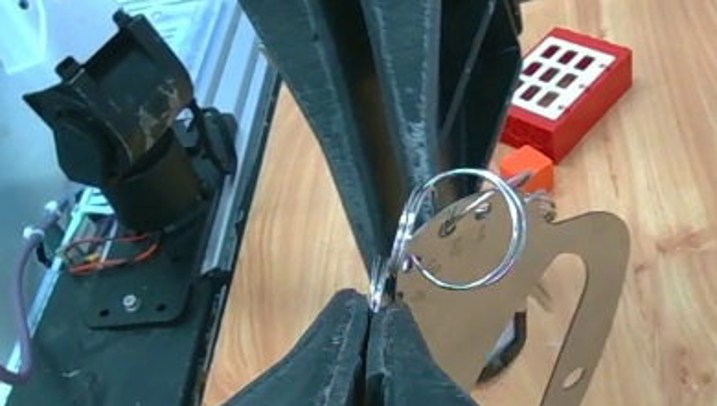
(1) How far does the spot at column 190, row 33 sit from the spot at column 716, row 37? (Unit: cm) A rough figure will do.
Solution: 46 centimeters
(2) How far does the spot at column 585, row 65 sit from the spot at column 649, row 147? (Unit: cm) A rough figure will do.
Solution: 7 centimeters
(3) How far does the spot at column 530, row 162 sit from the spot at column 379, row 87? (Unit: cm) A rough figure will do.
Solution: 33 centimeters
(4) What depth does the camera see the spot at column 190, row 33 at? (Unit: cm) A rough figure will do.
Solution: 76 centimeters
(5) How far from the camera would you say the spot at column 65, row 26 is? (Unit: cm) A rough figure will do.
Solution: 45 centimeters
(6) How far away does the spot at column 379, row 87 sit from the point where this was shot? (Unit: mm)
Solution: 181 millimeters
